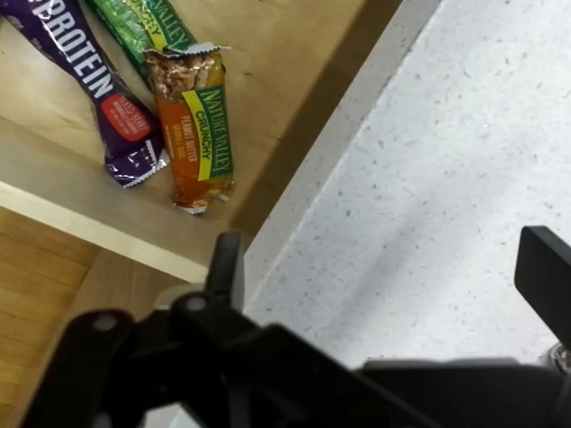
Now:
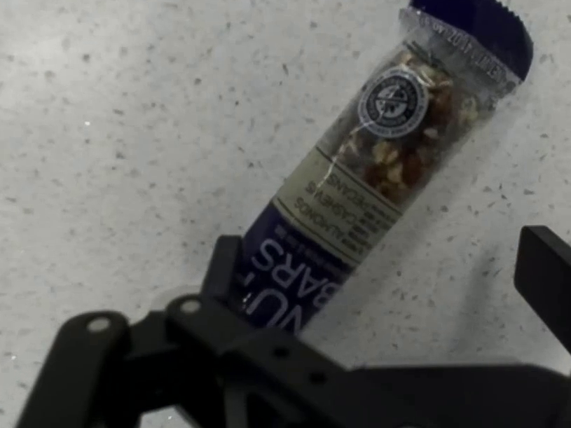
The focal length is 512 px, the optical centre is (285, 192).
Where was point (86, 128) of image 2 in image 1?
hidden
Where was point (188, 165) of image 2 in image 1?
out of view
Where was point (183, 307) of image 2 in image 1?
on the gripper
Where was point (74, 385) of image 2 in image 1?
on the gripper
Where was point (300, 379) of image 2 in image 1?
on the gripper
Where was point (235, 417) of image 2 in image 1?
on the gripper
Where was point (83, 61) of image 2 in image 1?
out of view
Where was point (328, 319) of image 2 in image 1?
out of view
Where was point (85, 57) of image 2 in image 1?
out of view
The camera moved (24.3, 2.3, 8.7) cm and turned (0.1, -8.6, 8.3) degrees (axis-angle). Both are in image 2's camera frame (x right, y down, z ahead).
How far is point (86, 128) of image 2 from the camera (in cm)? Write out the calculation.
Match in image 1: hidden, so can't triangulate
Estimated depth ≈ 15.4 cm
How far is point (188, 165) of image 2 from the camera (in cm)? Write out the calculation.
Match in image 1: out of view, so can't triangulate
Estimated depth ≈ 16.2 cm
